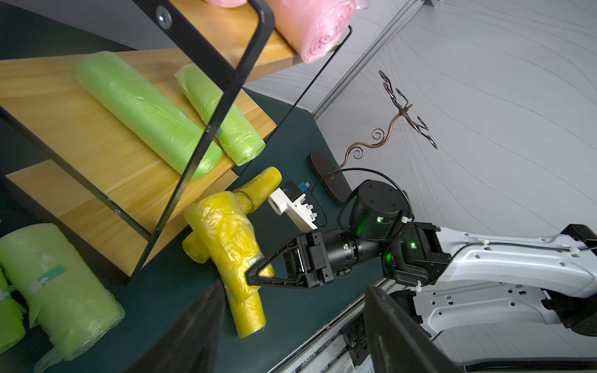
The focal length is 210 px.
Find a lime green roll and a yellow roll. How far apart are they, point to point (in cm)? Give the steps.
Lime green roll: pixel (108, 78), depth ≈ 20.0 cm
Yellow roll: pixel (247, 311), depth ≈ 32.5 cm
Offset in the image plane ≈ 30.1 cm
Depth offset = 32.5 - 20.0 = 12.5 cm
Distance = √(offset in the image plane² + depth offset²) = √(30.1² + 12.5²) = 32.6 cm
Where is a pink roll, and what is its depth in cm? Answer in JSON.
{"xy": [312, 22], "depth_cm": 13.1}
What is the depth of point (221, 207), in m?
0.300
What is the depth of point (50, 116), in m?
0.186
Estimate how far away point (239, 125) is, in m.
0.278
